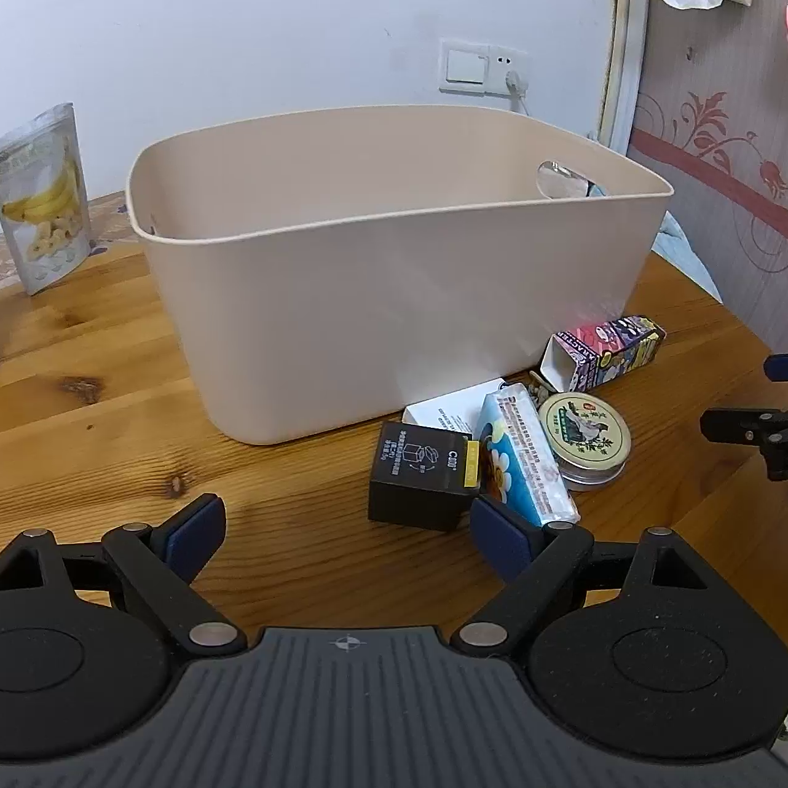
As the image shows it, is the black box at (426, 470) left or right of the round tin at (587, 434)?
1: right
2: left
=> 2: left
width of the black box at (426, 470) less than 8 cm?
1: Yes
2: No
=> 1: Yes
